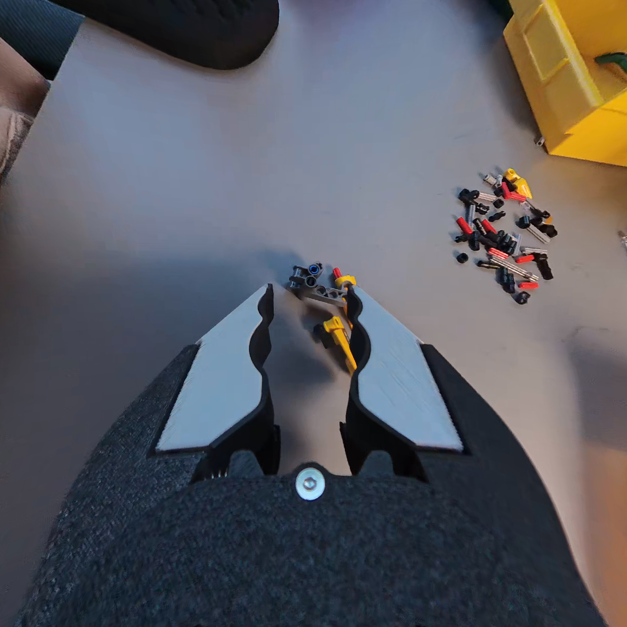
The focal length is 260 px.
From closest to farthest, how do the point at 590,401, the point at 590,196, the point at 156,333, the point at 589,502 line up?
the point at 156,333 → the point at 589,502 → the point at 590,401 → the point at 590,196

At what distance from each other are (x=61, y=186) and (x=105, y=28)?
144mm

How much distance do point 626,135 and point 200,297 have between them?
0.411m

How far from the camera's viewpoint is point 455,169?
23.8 cm

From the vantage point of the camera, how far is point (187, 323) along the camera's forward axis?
0.152 meters

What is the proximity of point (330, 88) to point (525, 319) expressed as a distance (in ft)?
0.837

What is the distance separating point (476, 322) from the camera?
19.6cm

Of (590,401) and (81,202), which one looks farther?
(590,401)

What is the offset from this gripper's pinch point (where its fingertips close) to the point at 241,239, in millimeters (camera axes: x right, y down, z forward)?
(-48, -34, 21)

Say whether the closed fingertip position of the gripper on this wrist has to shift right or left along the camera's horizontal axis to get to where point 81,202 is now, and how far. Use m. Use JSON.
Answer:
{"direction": "left", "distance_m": 0.139}

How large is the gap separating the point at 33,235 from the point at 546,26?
18.17 inches

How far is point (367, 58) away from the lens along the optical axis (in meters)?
0.255

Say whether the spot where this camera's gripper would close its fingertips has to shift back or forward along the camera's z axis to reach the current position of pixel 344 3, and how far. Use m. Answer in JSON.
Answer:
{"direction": "forward", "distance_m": 0.120}

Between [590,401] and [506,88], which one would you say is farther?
[506,88]

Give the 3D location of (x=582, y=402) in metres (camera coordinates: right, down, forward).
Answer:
(0.200, 0.066, 0.196)

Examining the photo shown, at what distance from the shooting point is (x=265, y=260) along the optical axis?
17.4cm

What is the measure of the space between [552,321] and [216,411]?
26.1 centimetres

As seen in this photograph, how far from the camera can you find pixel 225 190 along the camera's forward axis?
7.17 inches

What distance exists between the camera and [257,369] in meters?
0.082

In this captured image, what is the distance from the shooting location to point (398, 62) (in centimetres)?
26.4

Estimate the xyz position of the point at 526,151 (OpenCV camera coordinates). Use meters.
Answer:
(0.217, -0.165, 0.268)

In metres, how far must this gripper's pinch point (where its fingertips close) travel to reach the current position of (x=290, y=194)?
0.084

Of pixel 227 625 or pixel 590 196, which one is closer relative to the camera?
pixel 227 625

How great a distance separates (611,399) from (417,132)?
10.66 inches

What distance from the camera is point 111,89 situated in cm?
18.5

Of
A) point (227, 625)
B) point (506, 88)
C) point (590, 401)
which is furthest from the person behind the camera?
point (506, 88)

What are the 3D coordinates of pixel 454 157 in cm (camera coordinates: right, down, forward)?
(13.0, -14.4, 24.2)
